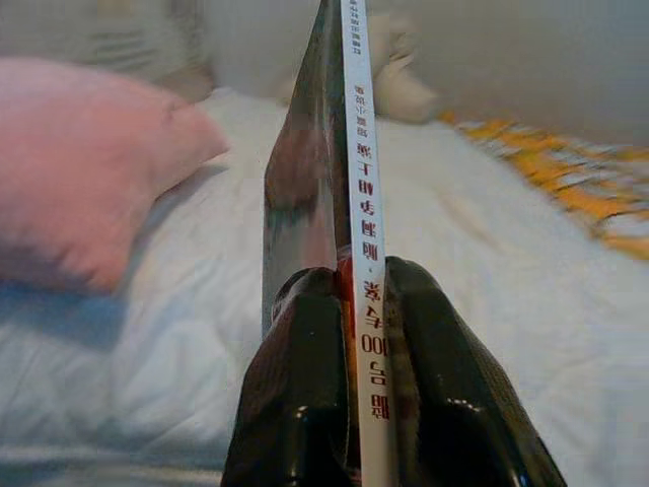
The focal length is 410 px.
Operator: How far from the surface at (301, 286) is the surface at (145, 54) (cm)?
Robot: It comes to 103.2 centimeters.
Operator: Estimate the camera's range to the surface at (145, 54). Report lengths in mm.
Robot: I'd estimate 930 millimeters.
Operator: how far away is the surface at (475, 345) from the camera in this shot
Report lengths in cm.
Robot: 6.6 centimeters.
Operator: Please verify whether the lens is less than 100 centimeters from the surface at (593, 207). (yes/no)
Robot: yes
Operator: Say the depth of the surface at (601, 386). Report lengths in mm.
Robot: Close to 352 millimeters.
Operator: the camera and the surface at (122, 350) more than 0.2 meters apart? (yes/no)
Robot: yes
